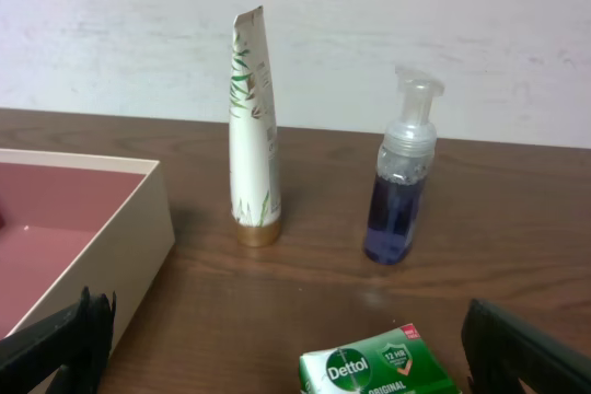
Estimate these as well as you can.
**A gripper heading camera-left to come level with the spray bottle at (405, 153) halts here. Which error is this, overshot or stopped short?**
Overshot.

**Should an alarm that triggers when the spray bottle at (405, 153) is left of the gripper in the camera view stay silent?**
Yes.

